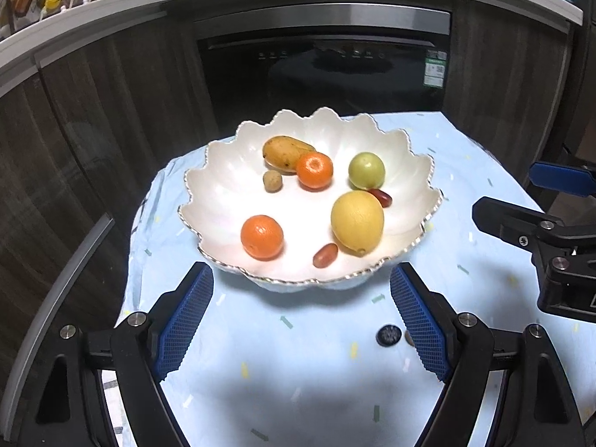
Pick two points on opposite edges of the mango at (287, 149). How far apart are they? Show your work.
Real span ≈ 5.2 cm
Opposite edges: (270, 167), (297, 139)
Apparent span = √((297 - 270)² + (167 - 139)²) = 39 px
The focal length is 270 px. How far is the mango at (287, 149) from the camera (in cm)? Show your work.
Depth = focal length × real span / apparent span = 270 × 5.2 / 39 = 36.0 cm
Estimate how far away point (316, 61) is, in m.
0.540
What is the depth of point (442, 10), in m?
0.386
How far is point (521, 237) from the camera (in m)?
0.086
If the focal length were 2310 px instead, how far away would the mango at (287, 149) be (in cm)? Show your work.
Depth = focal length × real span / apparent span = 2310 × 5.2 / 39 = 308.0 cm
